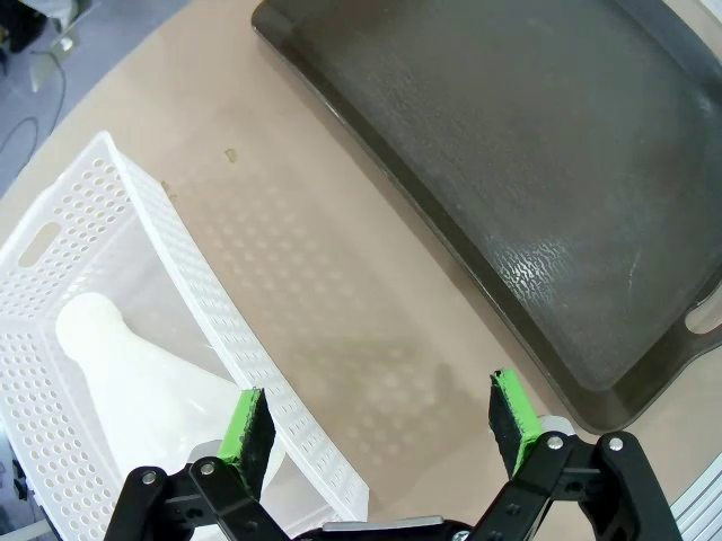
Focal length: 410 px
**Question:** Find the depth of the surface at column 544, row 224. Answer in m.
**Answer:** roughly 0.238 metres

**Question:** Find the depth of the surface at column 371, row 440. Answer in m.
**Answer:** roughly 0.242 metres

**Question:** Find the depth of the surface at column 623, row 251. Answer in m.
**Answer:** roughly 0.229 metres

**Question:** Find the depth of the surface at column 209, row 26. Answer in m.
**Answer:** roughly 0.296 metres

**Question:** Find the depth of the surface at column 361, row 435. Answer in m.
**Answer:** roughly 0.243 metres

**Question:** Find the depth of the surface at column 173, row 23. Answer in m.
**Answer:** roughly 0.306 metres

